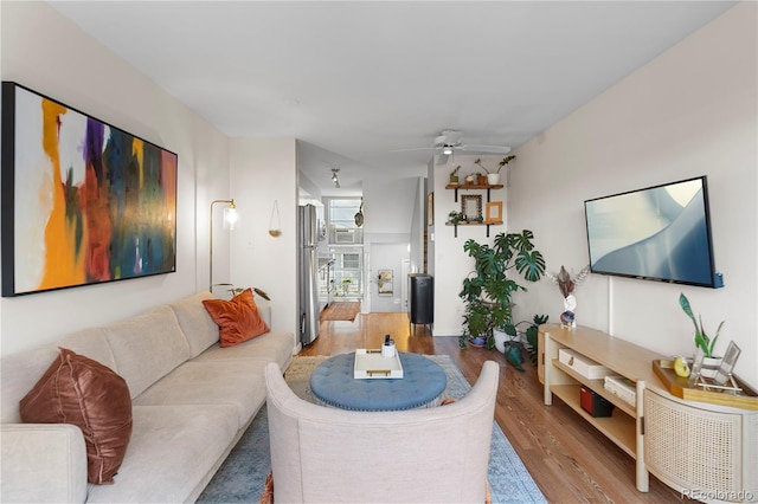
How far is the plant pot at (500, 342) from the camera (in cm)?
439.5
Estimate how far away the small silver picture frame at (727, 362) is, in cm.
173.3
